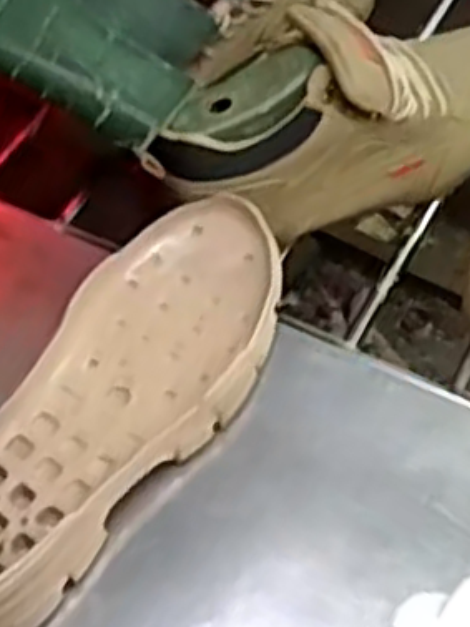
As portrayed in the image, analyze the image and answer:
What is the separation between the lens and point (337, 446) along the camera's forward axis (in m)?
0.55

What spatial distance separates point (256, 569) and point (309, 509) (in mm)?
40

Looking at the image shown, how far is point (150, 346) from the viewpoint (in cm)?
59.2

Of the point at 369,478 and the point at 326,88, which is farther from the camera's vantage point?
the point at 326,88

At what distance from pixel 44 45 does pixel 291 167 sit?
156 mm

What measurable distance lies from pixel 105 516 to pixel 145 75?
0.25m

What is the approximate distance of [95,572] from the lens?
0.54 meters

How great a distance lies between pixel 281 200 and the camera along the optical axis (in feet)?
2.08

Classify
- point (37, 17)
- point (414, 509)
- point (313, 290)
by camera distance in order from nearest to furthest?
1. point (414, 509)
2. point (37, 17)
3. point (313, 290)

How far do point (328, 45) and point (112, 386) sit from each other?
225mm

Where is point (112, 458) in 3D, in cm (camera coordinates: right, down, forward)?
(-6.2, 7.3, 55.0)

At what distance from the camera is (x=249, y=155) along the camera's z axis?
2.000ft

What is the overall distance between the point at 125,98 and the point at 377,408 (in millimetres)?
221

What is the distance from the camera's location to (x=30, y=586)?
49.9cm

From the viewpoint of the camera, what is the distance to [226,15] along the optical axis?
0.67 m

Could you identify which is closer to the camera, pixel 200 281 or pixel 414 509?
pixel 414 509

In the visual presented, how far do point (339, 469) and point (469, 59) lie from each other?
28.9 centimetres

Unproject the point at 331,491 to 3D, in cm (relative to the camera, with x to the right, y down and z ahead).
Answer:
(4.9, 9.0, 54.2)

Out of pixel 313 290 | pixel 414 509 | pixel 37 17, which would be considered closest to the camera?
pixel 414 509

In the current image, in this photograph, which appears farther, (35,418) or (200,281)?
(200,281)

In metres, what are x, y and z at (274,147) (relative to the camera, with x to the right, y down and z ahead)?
(0.023, -0.096, 0.612)

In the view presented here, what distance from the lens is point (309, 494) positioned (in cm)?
54.3

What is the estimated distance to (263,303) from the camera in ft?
1.94
